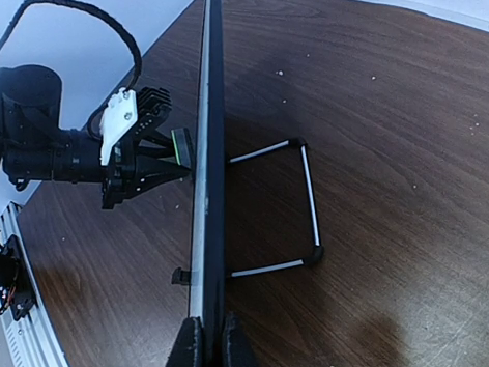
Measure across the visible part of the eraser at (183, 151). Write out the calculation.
Real span ≈ 4.3 cm
Endpoints: (179, 129), (186, 167)
Apparent span = √((186 − 179)² + (167 − 129)²) = 39 px
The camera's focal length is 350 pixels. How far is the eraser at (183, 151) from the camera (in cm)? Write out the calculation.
Distance from the camera = focal length × real span / apparent span = 350 × 4.3 / 39 = 38.6 cm
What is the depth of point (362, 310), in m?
0.277
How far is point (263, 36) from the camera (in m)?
0.553
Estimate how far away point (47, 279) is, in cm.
54.1
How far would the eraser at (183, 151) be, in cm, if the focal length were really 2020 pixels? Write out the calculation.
Distance from the camera = focal length × real span / apparent span = 2020 × 4.3 / 39 = 222.7 cm
